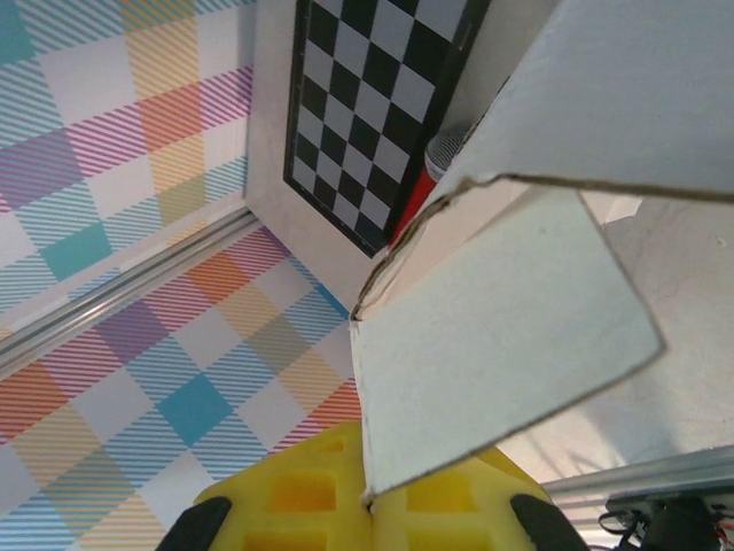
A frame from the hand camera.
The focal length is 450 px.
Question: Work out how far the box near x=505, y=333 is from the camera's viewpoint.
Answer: 60 millimetres

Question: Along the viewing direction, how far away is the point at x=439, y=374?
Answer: 64 millimetres

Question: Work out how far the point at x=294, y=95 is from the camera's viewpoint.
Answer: 530 millimetres

